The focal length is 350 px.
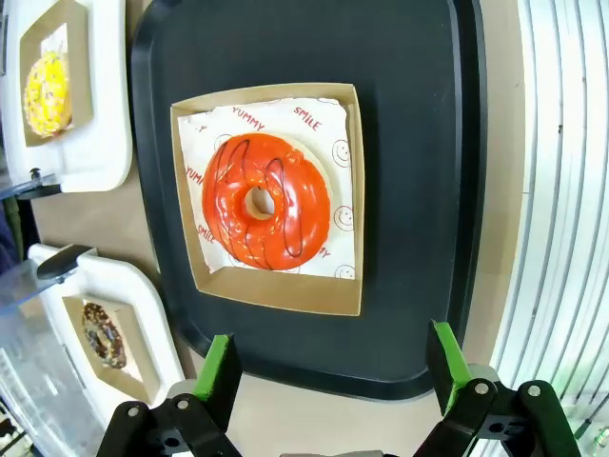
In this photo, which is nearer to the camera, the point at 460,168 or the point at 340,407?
the point at 460,168

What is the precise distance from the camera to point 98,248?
14.14 inches

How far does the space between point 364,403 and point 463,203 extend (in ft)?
0.640

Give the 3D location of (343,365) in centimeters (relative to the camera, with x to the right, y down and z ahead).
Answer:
(3.4, 11.2, 27.8)

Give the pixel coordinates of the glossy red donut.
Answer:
(265, 200)

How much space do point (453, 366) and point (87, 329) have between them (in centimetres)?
43.6

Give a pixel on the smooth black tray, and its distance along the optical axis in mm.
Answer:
(400, 171), 213 mm

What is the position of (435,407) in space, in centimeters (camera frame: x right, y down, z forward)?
(11.3, 15.1, 25.8)

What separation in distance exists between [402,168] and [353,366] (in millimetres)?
167

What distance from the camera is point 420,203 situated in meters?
0.215

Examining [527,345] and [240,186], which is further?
[527,345]

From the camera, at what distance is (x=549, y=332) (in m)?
0.326

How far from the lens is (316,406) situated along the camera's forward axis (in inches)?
12.03

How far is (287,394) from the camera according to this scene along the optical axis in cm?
31.5

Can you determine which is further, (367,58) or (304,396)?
(304,396)

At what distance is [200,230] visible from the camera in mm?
253

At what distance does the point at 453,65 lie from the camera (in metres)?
0.178

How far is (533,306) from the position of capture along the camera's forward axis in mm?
324

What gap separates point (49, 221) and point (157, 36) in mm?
314
